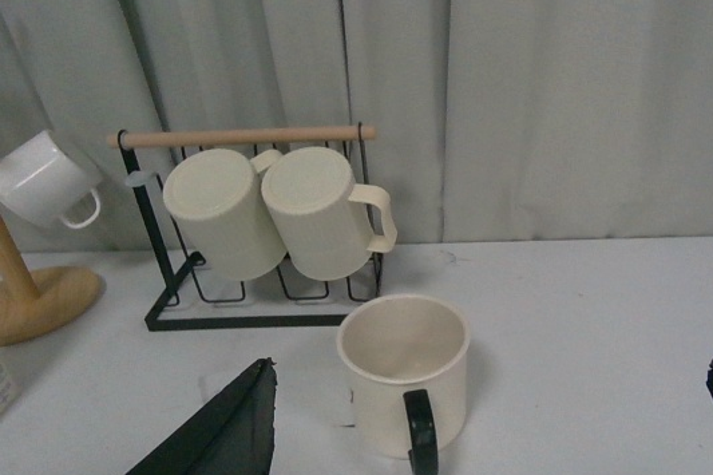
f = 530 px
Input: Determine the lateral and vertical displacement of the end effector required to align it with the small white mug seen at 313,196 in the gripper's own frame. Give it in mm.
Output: 100 millimetres left and 111 millimetres down
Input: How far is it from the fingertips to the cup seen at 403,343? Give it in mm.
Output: approximately 339 millimetres
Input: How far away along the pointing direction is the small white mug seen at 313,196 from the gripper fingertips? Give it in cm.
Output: approximately 30.9 centimetres
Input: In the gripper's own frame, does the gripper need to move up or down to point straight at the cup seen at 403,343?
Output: down
